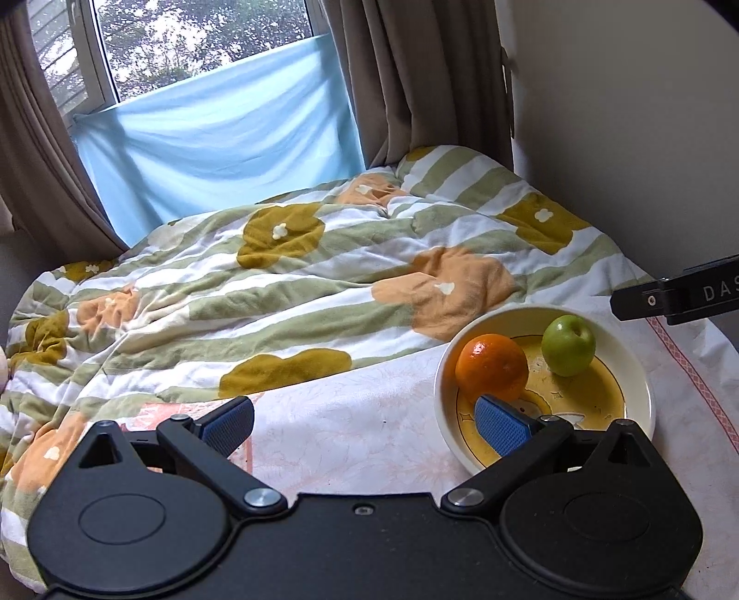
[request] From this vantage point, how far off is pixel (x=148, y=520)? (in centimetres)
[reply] 4.7 centimetres.
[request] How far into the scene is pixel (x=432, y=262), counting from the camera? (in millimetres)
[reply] Somewhere near 747 millimetres.
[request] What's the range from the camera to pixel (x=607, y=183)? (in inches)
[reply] Around 31.3 inches.
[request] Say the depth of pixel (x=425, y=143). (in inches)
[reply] I'd estimate 42.3 inches.
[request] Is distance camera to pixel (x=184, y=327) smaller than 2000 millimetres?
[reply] yes
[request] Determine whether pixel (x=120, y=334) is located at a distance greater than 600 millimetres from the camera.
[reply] yes
